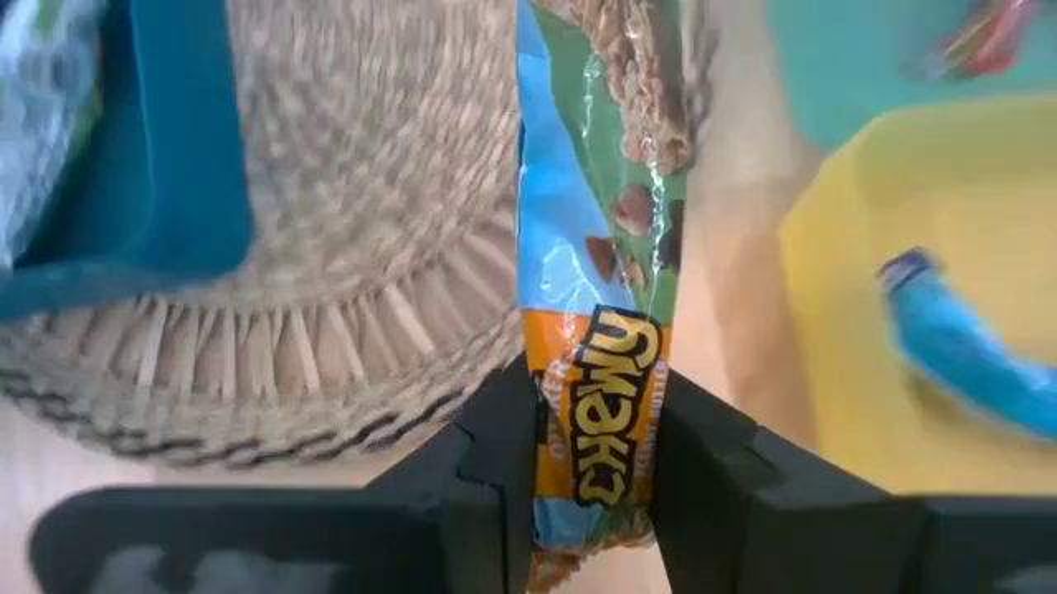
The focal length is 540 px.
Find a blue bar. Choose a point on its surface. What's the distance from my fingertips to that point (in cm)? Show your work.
Where the fingertips would meet: at (579, 385), depth ≈ 10.9 cm
Blue bar: at (966, 357), depth ≈ 17.4 cm
Forward = object depth - fingertip depth = 17.4 - 10.9 = 6.5 cm
Right of the fingertips ≈ 13.5 cm
Down from the fingertips ≈ 0.2 cm
Total distance = √(forward² + right² + down²) = √(6.5² + 13.5² + 0.2²) = 15.0 cm
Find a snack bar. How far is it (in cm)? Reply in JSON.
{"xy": [597, 248], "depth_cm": 8.0}
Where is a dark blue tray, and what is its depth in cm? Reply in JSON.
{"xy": [156, 149], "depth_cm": 16.2}
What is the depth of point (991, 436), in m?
0.205
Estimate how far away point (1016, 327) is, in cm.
21.3
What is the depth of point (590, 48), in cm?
8.3
